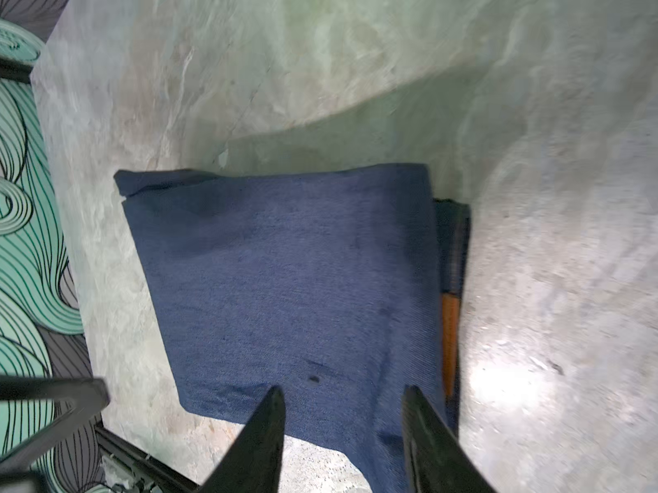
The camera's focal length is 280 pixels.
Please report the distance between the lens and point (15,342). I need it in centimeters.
Point (15,342) sits about 58.3 cm away.
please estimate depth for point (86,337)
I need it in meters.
0.615 m.
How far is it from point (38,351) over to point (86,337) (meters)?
0.092 m or so.
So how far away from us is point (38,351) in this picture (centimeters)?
About 60.6 cm.
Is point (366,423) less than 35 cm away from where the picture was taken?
Yes
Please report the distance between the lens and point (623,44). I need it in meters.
I'd estimate 0.121 m.
